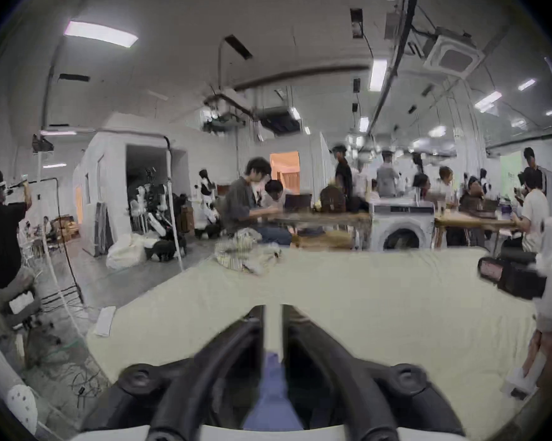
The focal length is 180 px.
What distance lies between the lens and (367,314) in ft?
1.556

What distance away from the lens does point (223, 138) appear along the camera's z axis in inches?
224.88

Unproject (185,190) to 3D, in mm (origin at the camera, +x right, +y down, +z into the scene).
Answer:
(-2600, -893, 4737)

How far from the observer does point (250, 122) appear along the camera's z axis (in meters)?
6.027

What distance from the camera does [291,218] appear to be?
5.362ft

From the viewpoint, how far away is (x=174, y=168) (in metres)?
4.854

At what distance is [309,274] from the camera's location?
796 millimetres

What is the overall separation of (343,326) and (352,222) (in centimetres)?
116.8

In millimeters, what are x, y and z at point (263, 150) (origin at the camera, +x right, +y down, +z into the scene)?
(-457, -2628, 6392)

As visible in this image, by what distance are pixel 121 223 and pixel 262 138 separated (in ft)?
17.965

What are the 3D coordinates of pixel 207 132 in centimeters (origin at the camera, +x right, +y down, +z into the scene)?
(-214.9, -279.6, 498.0)

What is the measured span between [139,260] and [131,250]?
23.4 centimetres

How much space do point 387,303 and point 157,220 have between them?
11.753ft

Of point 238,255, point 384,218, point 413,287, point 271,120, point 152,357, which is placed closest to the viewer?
point 152,357

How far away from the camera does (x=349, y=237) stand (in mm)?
1861

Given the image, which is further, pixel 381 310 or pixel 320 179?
pixel 320 179

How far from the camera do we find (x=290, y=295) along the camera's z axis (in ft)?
2.055

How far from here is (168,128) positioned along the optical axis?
12.199 feet

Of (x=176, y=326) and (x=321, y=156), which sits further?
(x=321, y=156)

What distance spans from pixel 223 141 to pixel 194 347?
6368 mm

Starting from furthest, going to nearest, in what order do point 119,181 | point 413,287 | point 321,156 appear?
1. point 321,156
2. point 119,181
3. point 413,287

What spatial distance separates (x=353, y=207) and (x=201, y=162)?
15.267ft

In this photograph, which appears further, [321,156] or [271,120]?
[321,156]
